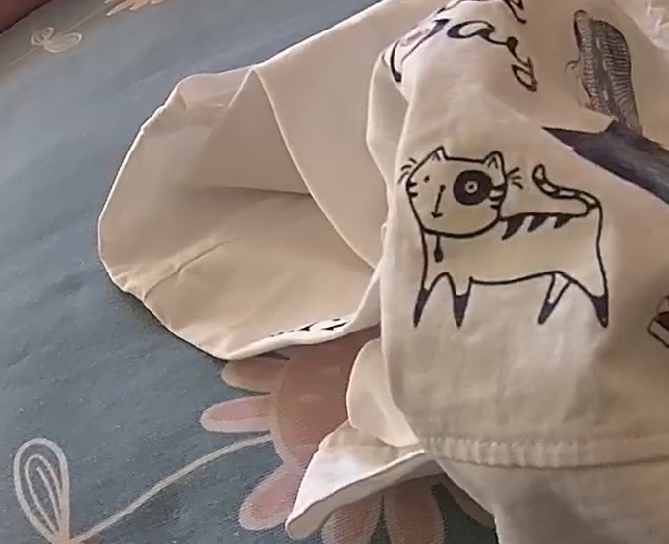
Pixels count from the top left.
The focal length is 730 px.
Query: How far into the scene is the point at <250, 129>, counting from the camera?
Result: 34 cm
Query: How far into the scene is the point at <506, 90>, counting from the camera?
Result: 16 cm
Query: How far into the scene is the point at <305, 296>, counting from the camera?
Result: 31 cm
